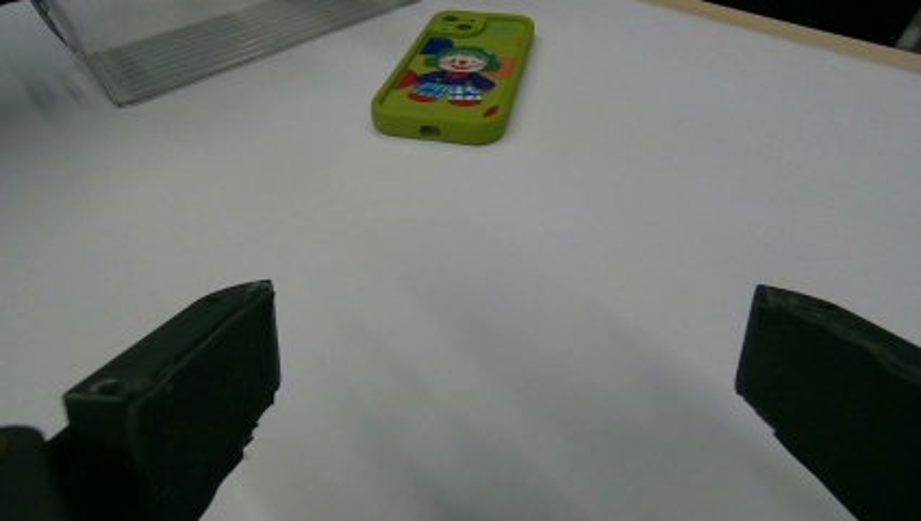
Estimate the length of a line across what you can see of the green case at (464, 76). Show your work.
Actual span: about 7.6 cm
Edge pixels: (395, 69), (518, 82)
Span in the image = sqrt((518 - 395)^2 + (82 - 69)^2) = 124 px
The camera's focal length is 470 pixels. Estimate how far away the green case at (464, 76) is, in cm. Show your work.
Depth = focal length * actual span / span in the image = 470 * 7.6 / 124 = 28.8 cm
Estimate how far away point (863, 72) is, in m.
0.297
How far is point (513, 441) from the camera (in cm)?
14.8
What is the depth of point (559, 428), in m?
0.150
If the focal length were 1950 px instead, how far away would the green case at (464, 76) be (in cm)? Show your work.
Depth = focal length * actual span / span in the image = 1950 * 7.6 / 124 = 119.5 cm
